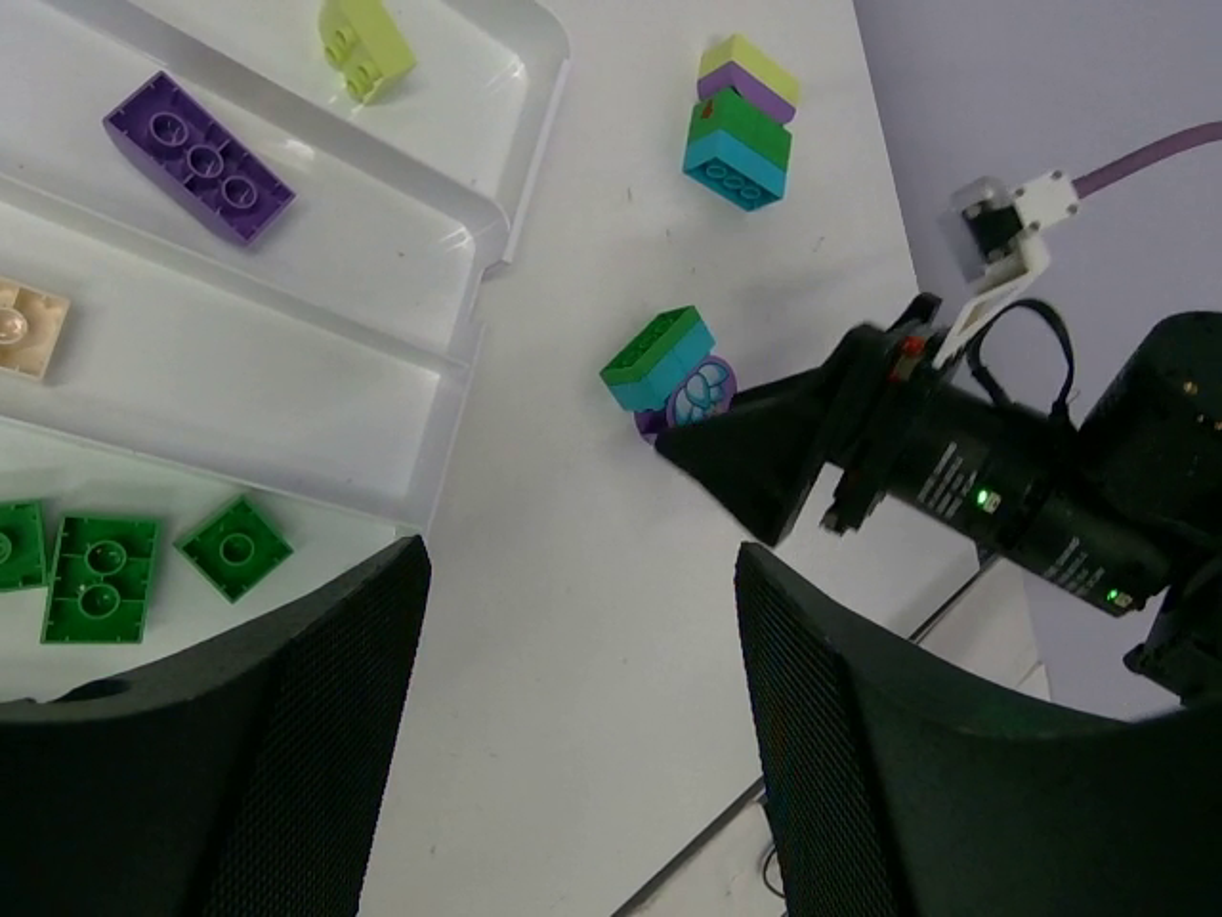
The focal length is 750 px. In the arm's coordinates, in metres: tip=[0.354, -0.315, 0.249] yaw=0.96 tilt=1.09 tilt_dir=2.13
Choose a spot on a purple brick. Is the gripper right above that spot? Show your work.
Purple brick: pixel (159, 128)
Spot straight below the gripper: (292, 531)
Offset right in the image: about -0.063 m
Offset up in the image: about 0.160 m
Image right, in the arm's axes = (cos(yaw), sin(yaw)) = (cos(0.96), sin(0.96)) = (0.574, 0.819)
Image up, in the arm's axes = (-sin(yaw), cos(yaw)) = (-0.819, 0.574)
Move = offset right * image right + offset up * image up = -0.063 * (0.574, 0.819) + 0.160 * (-0.819, 0.574) = (-0.167, 0.040) m
Target = tip + move = (0.354, -0.315) + (-0.167, 0.040) = (0.187, -0.275) m
Distance to move = sqrt((-0.167)^2 + 0.040^2) = 0.172 m
Lined up (within 0.02 m)? 0.172 >= 0.02, so no
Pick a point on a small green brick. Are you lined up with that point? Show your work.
Small green brick: pixel (235, 549)
Spot straight below the gripper: (292, 531)
Offset right in the image: about -0.026 m
Offset up in the image: about -0.008 m
Image right, in the arm's axes = (cos(yaw), sin(yaw)) = (cos(0.96), sin(0.96)) = (0.574, 0.819)
Image up, in the arm's axes = (-sin(yaw), cos(yaw)) = (-0.819, 0.574)
Move = offset right * image right + offset up * image up = -0.026 * (0.574, 0.819) + (-0.008) * (-0.819, 0.574) = (-0.008, -0.026) m
Target = tip + move = (0.354, -0.315) + (-0.008, -0.026) = (0.346, -0.341) m
Distance to move = sqrt((-0.008)^2 + (-0.026)^2) = 0.027 m
Lined up (within 0.02 m)? 0.027 >= 0.02, so no
